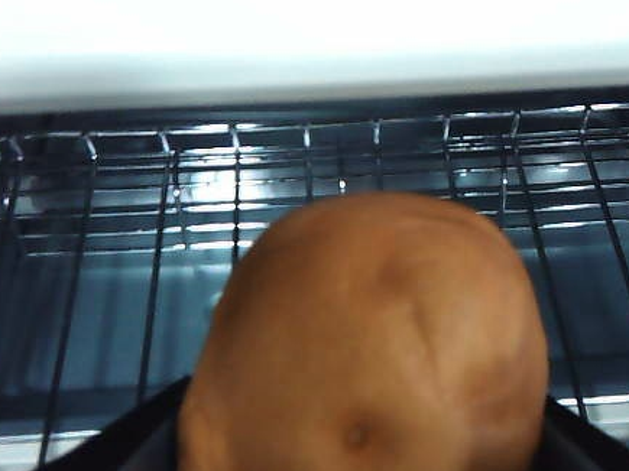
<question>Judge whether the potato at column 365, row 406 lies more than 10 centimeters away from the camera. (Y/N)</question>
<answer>N</answer>
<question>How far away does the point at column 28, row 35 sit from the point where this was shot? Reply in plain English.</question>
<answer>The distance from the camera to the point at column 28, row 35 is 7.3 centimeters.</answer>
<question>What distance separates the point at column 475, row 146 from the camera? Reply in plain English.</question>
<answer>The photo places the point at column 475, row 146 at a depth of 26.1 centimeters.</answer>
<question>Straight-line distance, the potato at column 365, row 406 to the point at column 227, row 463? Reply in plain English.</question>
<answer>The Euclidean distance from the potato at column 365, row 406 to the point at column 227, row 463 measures 2.2 centimeters.</answer>
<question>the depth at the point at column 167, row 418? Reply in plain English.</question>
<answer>The point at column 167, row 418 lies at roughly 10.8 centimeters from the camera.</answer>
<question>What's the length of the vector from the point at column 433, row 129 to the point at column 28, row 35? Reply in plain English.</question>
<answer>A straight line from the point at column 433, row 129 to the point at column 28, row 35 would be 20.7 centimeters long.</answer>
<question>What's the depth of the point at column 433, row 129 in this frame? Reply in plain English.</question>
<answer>In camera coordinates, the point at column 433, row 129 has a depth of 26.3 centimeters.</answer>
